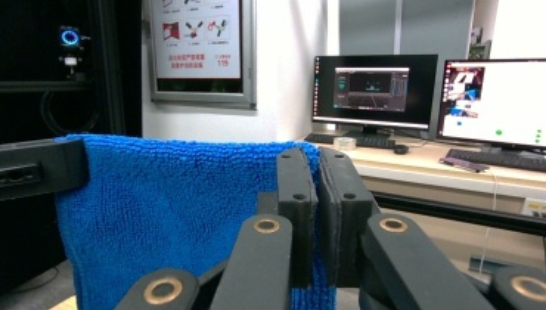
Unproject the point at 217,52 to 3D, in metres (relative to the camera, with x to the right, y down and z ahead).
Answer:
(-0.253, -0.471, 1.473)

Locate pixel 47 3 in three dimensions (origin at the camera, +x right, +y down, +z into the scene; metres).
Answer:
(-0.917, -0.617, 1.318)

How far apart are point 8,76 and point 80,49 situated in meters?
0.28

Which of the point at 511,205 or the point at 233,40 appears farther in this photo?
the point at 233,40

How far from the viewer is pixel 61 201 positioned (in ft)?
0.57

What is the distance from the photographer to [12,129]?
4.208 feet

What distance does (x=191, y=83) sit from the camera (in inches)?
62.32

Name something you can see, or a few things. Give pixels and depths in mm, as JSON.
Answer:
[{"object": "towel", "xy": [183, 214], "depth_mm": 148}]

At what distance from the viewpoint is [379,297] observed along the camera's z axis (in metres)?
0.07

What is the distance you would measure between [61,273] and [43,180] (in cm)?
207.6

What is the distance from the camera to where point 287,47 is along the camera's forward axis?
1.45 meters

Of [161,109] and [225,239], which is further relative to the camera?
[161,109]

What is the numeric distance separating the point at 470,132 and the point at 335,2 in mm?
1042

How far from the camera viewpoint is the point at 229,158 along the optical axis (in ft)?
0.41

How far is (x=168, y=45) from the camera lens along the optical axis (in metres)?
1.59

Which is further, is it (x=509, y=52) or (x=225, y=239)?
(x=509, y=52)

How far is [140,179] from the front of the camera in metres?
0.16

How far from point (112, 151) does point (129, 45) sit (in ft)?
4.81
